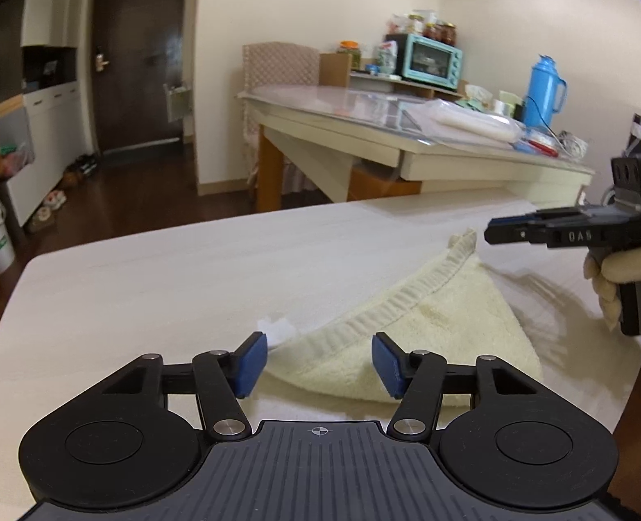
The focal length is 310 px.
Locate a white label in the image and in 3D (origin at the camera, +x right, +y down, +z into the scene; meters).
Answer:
[277, 328], at (-0.030, 0.048, 0.211)

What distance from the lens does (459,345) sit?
0.18 m

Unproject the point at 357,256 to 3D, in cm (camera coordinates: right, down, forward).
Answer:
(3.5, -0.4, 29.4)

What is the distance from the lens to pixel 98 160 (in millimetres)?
2361

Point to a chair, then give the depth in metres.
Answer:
(277,72), 1.405 metres

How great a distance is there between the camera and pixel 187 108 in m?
2.17

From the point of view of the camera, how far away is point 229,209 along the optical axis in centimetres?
166.9

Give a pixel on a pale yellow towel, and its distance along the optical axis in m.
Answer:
(441, 322), 0.201 m

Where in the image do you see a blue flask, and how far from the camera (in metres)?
(544, 92), 0.800 metres

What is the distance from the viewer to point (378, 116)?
17.96 inches

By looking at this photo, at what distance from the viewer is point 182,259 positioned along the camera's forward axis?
0.27m

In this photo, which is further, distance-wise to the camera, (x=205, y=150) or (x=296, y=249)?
(x=205, y=150)

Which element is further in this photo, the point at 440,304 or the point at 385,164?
the point at 385,164

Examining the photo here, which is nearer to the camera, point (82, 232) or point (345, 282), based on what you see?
point (345, 282)

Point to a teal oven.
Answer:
(431, 68)

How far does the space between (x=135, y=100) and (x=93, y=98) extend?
0.49m

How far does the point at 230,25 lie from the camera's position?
125.0 centimetres

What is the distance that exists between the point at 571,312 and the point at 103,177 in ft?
9.36

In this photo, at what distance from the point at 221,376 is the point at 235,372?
1.4 cm

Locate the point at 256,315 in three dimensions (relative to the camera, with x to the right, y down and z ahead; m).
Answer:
(-0.047, 0.041, 0.221)

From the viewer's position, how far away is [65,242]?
128.9 cm

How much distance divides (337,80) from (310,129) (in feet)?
4.02

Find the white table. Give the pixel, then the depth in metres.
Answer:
(155,281), 0.239 metres
